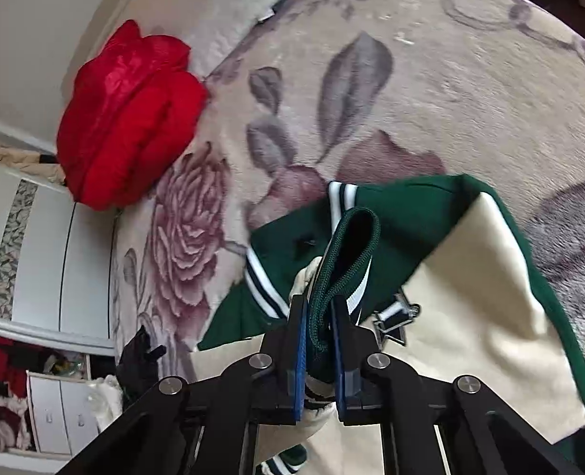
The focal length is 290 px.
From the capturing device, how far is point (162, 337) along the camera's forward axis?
359mm

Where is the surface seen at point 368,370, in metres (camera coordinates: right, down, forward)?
(0.020, 0.037, 0.073)

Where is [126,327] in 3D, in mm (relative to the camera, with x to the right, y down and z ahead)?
(-313, 168, 467)

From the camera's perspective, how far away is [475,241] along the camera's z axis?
13.7cm

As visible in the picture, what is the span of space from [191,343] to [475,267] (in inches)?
11.61

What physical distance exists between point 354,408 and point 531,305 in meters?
0.122

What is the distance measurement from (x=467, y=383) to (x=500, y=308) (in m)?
0.094

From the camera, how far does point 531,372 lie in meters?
0.108

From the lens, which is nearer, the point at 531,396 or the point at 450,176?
the point at 531,396

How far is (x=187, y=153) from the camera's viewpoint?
44.3 cm

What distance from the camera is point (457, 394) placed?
2.32 inches

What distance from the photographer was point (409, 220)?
17.2 cm

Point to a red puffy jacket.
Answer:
[130, 115]

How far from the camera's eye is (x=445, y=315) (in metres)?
0.149

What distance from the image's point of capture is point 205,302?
0.305 metres

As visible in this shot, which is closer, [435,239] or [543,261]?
[543,261]

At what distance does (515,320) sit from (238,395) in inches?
5.77
